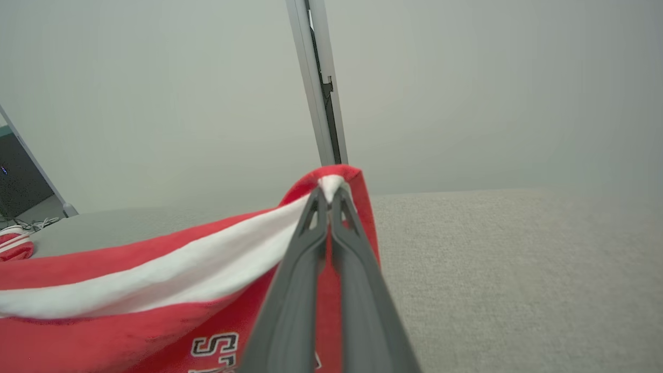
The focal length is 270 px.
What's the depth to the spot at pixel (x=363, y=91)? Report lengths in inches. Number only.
23.3
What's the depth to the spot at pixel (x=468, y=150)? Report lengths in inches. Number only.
23.9
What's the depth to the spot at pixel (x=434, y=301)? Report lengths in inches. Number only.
8.4
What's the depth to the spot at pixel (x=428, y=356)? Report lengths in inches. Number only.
7.1
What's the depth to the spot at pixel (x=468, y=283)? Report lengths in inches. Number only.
8.8
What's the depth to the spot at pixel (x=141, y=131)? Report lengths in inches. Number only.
28.9
